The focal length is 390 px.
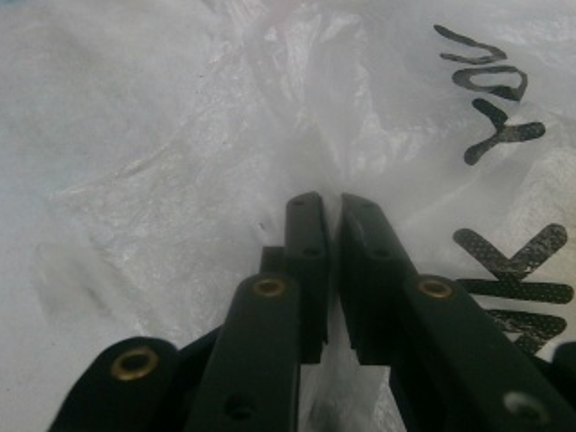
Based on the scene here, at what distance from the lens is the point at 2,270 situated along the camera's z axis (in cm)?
10.9

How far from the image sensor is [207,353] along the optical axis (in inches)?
2.55

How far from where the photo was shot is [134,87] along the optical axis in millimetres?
141

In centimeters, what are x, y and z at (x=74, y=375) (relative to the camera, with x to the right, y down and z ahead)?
(-5.3, 3.9, 9.8)

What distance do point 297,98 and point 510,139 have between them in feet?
0.225

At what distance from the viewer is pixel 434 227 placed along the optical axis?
10.0 centimetres

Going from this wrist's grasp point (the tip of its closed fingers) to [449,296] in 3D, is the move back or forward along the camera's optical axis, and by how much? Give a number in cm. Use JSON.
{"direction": "back", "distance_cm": 4.5}

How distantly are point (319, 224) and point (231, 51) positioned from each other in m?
0.090

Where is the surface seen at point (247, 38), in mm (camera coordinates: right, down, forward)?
(-15, -67, 147)

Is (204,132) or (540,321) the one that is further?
(204,132)

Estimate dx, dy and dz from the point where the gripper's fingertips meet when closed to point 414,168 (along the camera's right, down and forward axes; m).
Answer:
(0.025, -0.020, 0.000)

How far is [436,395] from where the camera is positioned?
5.6 centimetres

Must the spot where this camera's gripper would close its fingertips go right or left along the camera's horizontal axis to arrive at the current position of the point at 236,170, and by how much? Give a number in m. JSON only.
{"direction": "left", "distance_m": 0.026}

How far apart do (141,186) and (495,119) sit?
0.371 ft

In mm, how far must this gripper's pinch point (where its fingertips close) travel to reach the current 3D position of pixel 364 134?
35

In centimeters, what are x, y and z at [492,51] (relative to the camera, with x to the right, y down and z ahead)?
(7.9, -6.4, 14.8)

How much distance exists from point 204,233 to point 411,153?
0.064 m

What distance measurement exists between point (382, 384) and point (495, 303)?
0.035 meters

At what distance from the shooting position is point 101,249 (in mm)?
109

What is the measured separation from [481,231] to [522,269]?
1.3cm

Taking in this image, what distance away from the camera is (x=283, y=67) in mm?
137

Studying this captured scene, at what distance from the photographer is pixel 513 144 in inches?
4.70

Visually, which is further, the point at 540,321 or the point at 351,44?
the point at 351,44

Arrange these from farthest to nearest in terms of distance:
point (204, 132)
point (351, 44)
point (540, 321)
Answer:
point (351, 44) > point (204, 132) > point (540, 321)

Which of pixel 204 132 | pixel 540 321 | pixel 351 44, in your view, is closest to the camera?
pixel 540 321

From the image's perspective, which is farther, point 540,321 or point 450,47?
point 450,47

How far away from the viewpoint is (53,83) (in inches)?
5.56
